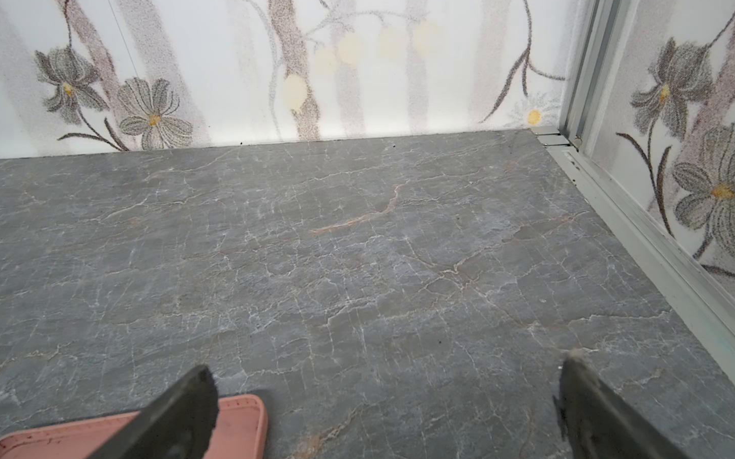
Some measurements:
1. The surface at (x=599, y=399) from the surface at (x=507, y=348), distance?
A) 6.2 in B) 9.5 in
A) 6.2 in
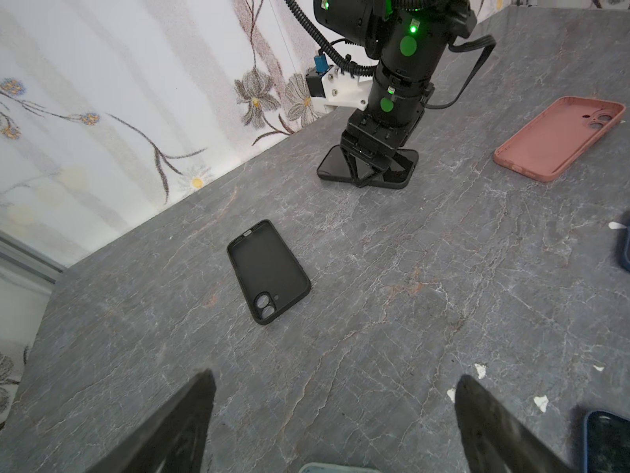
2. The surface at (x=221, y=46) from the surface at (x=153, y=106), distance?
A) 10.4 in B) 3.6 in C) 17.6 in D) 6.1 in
D) 6.1 in
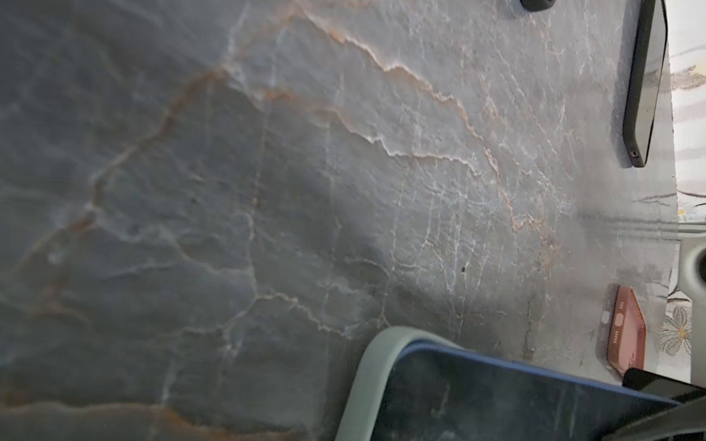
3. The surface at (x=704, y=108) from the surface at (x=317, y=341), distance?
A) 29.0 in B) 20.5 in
A) 29.0 in
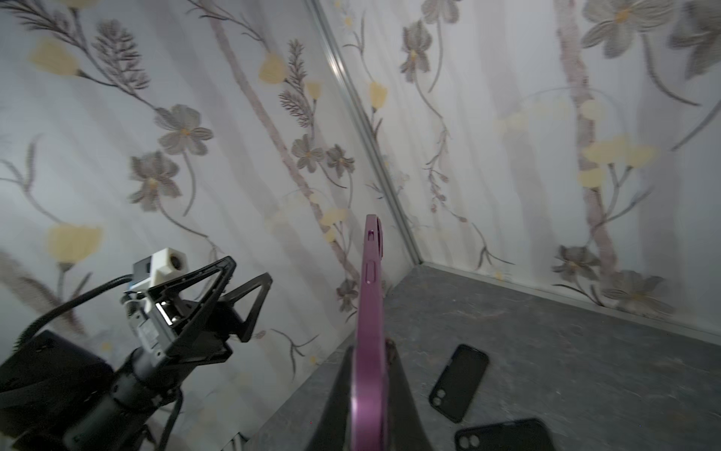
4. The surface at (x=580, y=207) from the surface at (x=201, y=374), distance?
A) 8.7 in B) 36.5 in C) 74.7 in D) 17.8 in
B) 36.5 in
